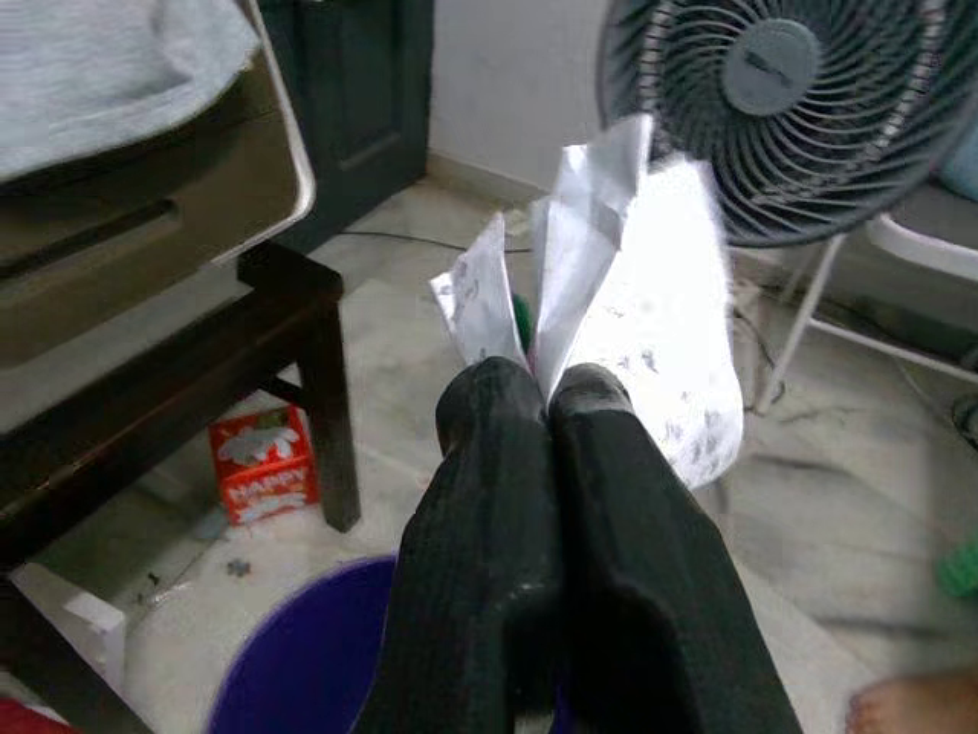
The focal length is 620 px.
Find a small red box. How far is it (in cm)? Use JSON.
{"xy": [263, 454], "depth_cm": 84.6}
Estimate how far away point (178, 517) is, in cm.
87.7
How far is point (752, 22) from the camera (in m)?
0.410
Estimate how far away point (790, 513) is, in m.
0.973
